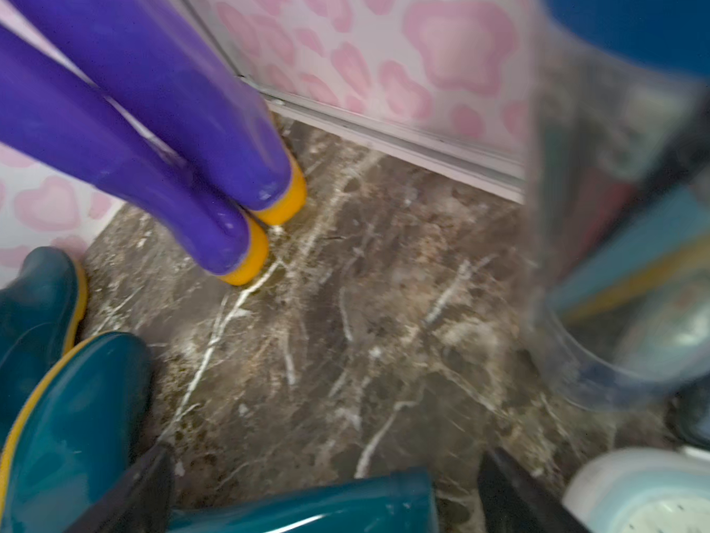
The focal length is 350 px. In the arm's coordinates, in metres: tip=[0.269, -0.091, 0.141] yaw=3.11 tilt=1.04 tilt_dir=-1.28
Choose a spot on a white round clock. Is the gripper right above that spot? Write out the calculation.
White round clock: pixel (696, 527)
Going straight down, the gripper lands at: (437, 470)
Offset right in the picture ≈ 0.098 m
Offset up in the picture ≈ -0.017 m
Picture right, in the arm's axes = (cos(yaw), sin(yaw)) = (cos(3.11), sin(3.11)) = (-1.000, 0.032)
Picture up, in the arm's axes = (-sin(yaw), cos(yaw)) = (-0.032, -1.000)
Move = offset right × picture right + offset up × picture up = 0.098 × (-1.000, 0.032) + (-0.017) × (-0.032, -1.000) = (-0.097, 0.020) m
New position = tip + move = (0.269, -0.091) + (-0.097, 0.020) = (0.172, -0.071) m
Distance to move = √((-0.097)² + 0.020²) = 0.099 m
Lined up (within 0.02 m)? 0.099 ≥ 0.02, so no
